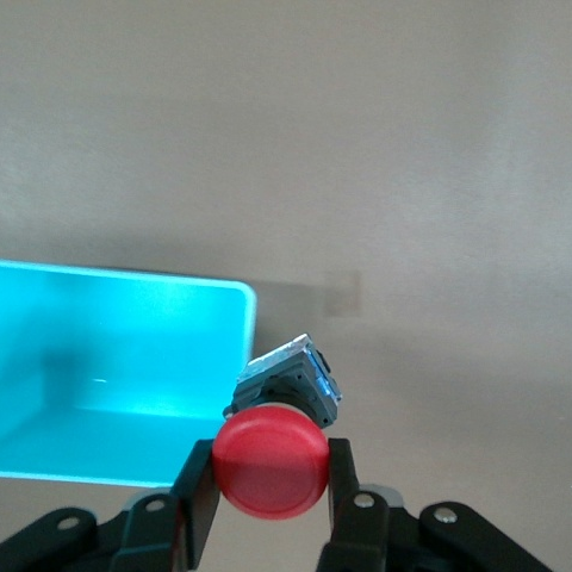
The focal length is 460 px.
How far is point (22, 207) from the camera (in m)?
0.28
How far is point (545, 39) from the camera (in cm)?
27.6
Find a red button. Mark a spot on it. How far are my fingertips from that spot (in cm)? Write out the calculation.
Where the fingertips would meet: at (272, 465), depth: about 16.4 cm
Red button: at (269, 449), depth: about 13.7 cm
Ahead = object depth - fingertip depth = 13.7 - 16.4 = -2.7 cm
Right of the fingertips: about 0.1 cm
Down from the fingertips: about -1.5 cm
Distance = sqrt(ahead^2 + right^2 + down^2) = sqrt((-2.7)^2 + 0.1^2 + (-1.5)^2) = 3.1 cm
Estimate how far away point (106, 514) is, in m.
0.31
